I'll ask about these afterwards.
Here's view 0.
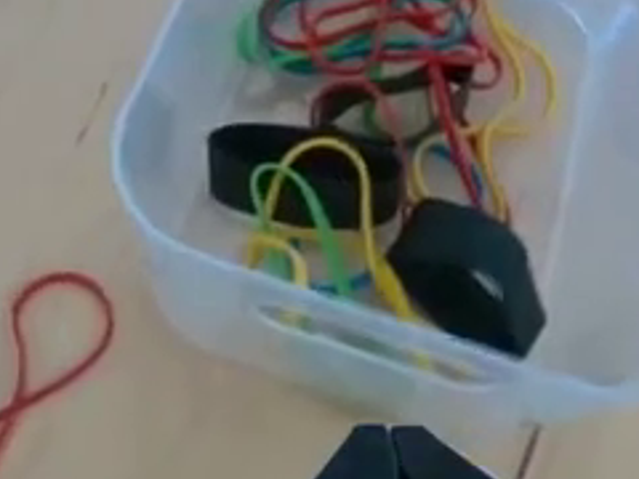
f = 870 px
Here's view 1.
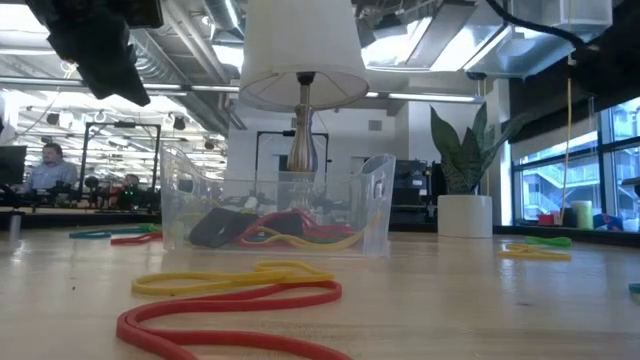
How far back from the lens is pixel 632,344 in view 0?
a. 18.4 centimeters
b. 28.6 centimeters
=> b
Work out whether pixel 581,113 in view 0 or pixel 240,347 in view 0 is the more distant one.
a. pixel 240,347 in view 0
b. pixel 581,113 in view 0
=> b
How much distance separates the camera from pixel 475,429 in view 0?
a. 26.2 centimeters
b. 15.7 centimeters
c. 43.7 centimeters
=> a
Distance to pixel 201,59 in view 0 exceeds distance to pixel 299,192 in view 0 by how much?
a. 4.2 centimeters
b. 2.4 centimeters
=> a
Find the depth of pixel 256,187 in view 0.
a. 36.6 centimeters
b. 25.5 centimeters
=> b
